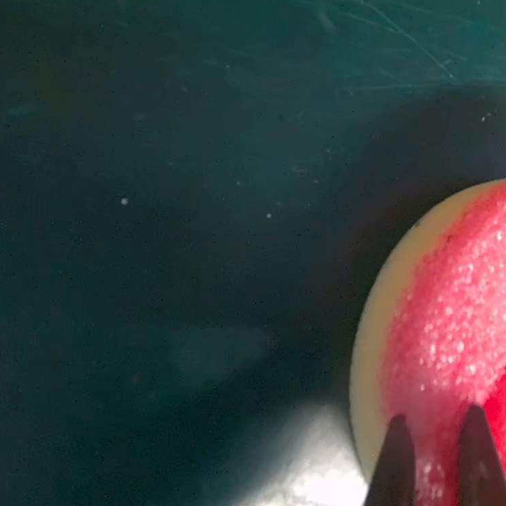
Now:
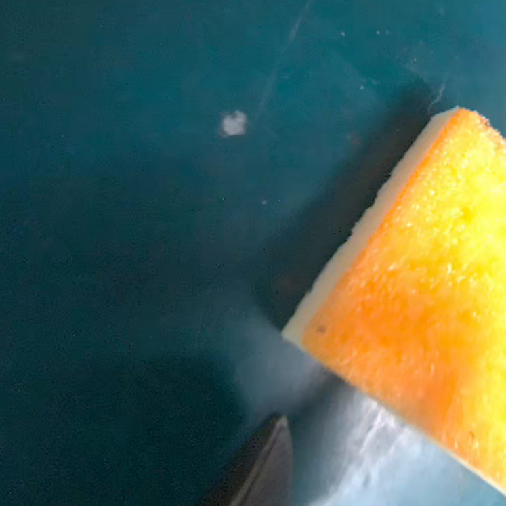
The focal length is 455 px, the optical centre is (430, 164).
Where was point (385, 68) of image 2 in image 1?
out of view
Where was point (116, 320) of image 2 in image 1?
out of view
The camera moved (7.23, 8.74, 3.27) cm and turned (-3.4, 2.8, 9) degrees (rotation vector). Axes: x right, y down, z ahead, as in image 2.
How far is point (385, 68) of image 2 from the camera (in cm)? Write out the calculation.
In image 1: out of view, so can't triangulate
Depth ≈ 12.7 cm
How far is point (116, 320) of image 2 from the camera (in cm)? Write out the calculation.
In image 1: out of view, so can't triangulate
Depth ≈ 9.3 cm
